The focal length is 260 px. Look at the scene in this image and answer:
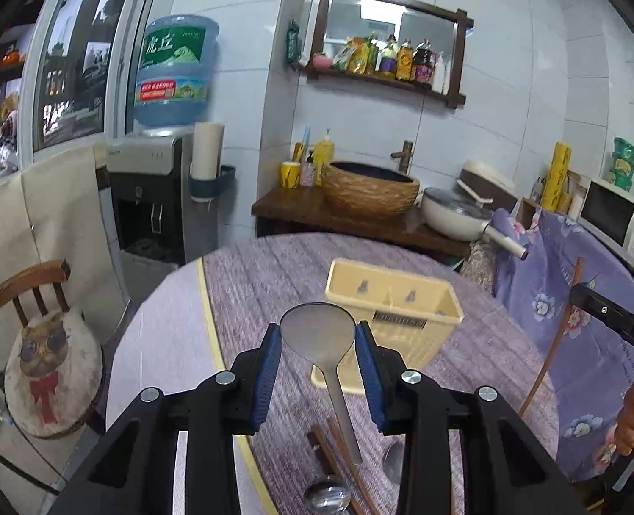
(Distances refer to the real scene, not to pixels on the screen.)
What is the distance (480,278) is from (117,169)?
4.327 feet

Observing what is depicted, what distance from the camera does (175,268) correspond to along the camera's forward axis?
76.7 cm

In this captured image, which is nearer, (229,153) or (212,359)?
(212,359)

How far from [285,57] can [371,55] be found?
0.388m

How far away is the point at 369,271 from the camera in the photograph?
29.1 cm

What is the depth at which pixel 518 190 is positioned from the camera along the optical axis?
3.508 ft

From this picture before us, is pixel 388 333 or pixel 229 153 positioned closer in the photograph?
pixel 388 333

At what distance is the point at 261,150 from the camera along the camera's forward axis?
0.853 meters

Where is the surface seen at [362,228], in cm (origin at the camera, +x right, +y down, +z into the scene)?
(14.8, -9.6, 83.9)

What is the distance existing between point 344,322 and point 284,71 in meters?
1.043

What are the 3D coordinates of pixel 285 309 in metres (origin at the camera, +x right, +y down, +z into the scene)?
(-0.054, 0.088, 0.432)

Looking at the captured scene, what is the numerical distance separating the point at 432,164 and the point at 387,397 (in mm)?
1279

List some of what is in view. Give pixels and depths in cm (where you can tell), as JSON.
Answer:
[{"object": "metal spoon", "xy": [317, 332]}, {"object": "purple-clothed table", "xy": [267, 283], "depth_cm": 48.8}, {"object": "cream utensil caddy", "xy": [391, 317], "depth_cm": 23.4}]

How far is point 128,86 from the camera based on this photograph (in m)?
0.604

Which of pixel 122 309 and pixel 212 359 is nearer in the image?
pixel 212 359

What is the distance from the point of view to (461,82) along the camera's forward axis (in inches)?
35.05

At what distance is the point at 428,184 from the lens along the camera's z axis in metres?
1.167

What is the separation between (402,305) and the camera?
302 mm
